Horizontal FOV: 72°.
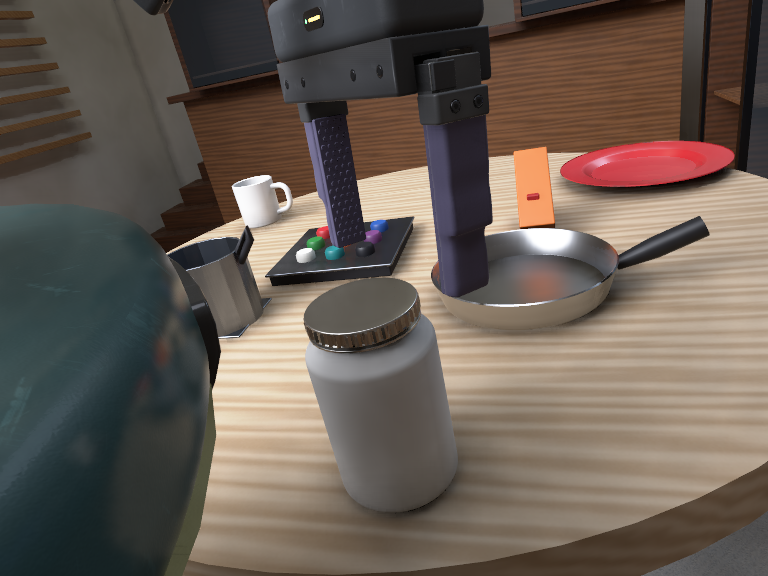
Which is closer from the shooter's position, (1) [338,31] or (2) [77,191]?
(1) [338,31]

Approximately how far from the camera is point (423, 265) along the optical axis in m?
0.715

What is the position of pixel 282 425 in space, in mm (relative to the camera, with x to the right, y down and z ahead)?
(-89, 121, 461)

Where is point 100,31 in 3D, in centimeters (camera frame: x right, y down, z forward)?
(-197.9, -179.1, 365.6)

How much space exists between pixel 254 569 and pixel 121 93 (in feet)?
13.874

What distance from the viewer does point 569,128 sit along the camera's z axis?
2649 millimetres

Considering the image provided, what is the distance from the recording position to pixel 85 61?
11.512 ft

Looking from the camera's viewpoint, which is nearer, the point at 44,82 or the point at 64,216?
the point at 64,216

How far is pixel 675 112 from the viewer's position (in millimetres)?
2515

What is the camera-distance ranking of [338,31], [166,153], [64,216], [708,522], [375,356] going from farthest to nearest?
[166,153]
[708,522]
[375,356]
[338,31]
[64,216]

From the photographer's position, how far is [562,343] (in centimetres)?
48.8

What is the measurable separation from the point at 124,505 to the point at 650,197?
0.839 m

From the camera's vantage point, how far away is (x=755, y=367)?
1.340 ft

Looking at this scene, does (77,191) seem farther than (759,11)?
Yes

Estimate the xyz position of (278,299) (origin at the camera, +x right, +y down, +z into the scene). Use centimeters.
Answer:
(-14.3, 1.6, 70.9)

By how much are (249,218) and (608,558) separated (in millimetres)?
876

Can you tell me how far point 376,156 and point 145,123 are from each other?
2158 mm

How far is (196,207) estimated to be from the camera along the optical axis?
143.47 inches

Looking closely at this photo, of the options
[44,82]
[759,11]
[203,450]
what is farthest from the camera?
[44,82]

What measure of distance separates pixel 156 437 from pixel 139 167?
4.330 meters

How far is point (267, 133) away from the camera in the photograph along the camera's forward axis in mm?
3007

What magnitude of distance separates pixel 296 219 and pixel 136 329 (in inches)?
38.31

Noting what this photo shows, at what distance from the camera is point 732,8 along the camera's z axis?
199.8cm
